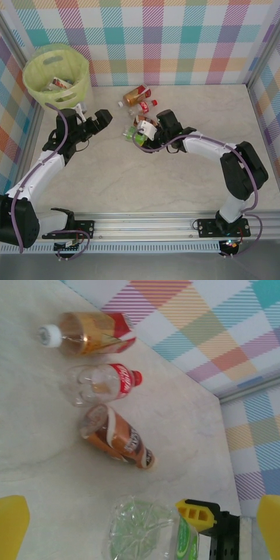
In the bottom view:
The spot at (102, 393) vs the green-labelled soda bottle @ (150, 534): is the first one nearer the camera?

nope

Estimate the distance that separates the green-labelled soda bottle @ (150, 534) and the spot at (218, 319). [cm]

51.8 cm

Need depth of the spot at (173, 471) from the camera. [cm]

50.8 cm

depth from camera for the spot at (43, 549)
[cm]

26.1 cm

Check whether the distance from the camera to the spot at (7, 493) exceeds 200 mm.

yep

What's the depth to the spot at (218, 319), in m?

0.542 m

